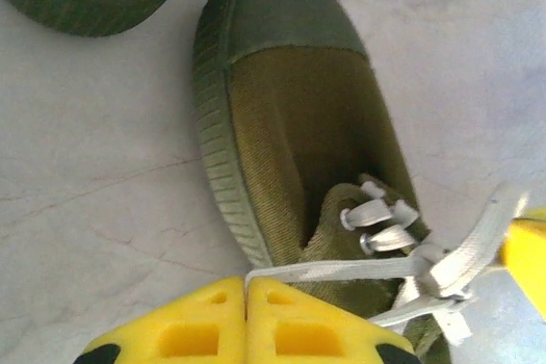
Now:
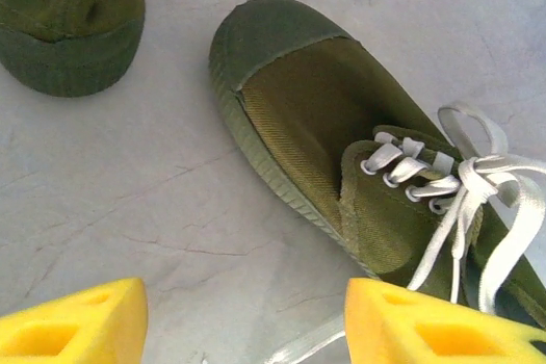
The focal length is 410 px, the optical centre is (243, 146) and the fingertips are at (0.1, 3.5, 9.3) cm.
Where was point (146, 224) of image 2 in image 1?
[121, 218]
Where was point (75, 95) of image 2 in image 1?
[72, 32]
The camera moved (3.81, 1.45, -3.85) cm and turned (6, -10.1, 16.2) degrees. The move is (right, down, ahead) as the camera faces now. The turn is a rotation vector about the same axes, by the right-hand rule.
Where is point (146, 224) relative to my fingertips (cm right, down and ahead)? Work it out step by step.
Same point in image 1: (121, 218)
Lens distortion: small
Corrected for the turn = (121, 218) rotated by (-6, 10.1, -16.2) degrees = (224, 281)
Shift in x = 224 − 146 = 78 px
Pixels from centre = 224 − 243 = -19 px
Depth = (focal length × move right − pixels from centre × move ahead) / shift = (410 × 3.81 − (-19) × (-3.85)) / 78 = (1562.1 − 73.15) / 78 = 1488.95 / 78 = 19.1 cm
Right of the camera = (x − centre x) × depth / focal length = (146 − 243) × 19.1 / 410 = -4.5 cm
Down from the camera = (y − centre y) × depth / focal length = (224 − 146) × 19.1 / 410 = 3.6 cm
From the fingertips = (right, down, depth) − fingertips = (-4.5, 3.6, 19.1) − (0.1, 3.5, 9.3) = (-4.6, 0.1, 9.8) cm
Would closing now pinch that exact spot? no
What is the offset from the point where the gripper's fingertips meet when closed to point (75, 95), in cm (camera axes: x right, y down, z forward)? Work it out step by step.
Same point in image 1: (72, 32)
Lens distortion: small
Corrected for the turn = (72, 32) rotated by (-6, 10.1, -16.2) degrees = (136, 120)
Shift in x = 136 − 75 = 61 px
Pixels from centre = 136 − 243 = -107 px
Depth = (focal length × move right − pixels from centre × move ahead) / shift = (410 × 3.81 − (-107) × (-3.85)) / 61 = (1562.1 − 411.95) / 61 = 1150.15 / 61 = 18.9 cm
Right of the camera = (x − centre x) × depth / focal length = (75 − 243) × 18.9 / 410 = -7.7 cm
Down from the camera = (y − centre y) × depth / focal length = (95 − 146) × 18.9 / 410 = -2.4 cm
From the fingertips = (right, down, depth) − fingertips = (-7.7, -2.4, 18.9) − (0.1, 3.5, 9.3) = (-7.8, -5.9, 9.6) cm
Would closing now pinch that exact spot? no
